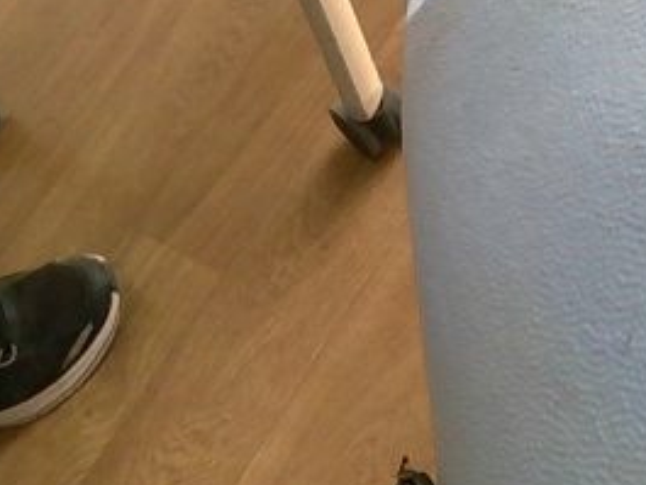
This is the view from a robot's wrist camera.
Say the depth of the point at [132, 461]. Use a full sentence. The camera sees the point at [132, 461] at a depth of 27.2 inches.
Say the depth of the point at [101, 184]. Use a full sentence. The camera sees the point at [101, 184] at a depth of 33.0 inches.
Say the depth of the point at [6, 154]. Use a full sentence. The camera sees the point at [6, 154] at a depth of 35.7 inches.
Say the depth of the point at [81, 449]. Use a full sentence. The camera sees the point at [81, 449] at a depth of 28.1 inches.
Say the depth of the point at [539, 30]. Use a full sentence. The camera sees the point at [539, 30] at a depth of 2.8 inches.
Say the depth of the point at [127, 474]. Use a full sentence. The camera sees the point at [127, 474] at a depth of 27.0 inches.
From this vantage point, how far off is the point at [347, 313]? Use a full sentence. From where the picture was taken, the point at [347, 313] is about 26.6 inches away.
